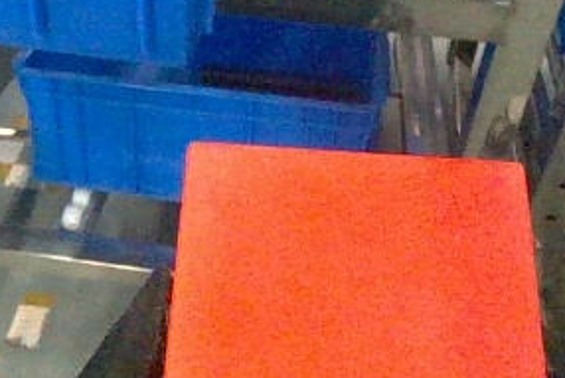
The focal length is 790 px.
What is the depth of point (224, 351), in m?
0.073
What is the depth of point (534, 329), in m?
0.075
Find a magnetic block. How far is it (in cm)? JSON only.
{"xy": [350, 317], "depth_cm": 7.5}
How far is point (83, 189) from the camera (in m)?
0.985
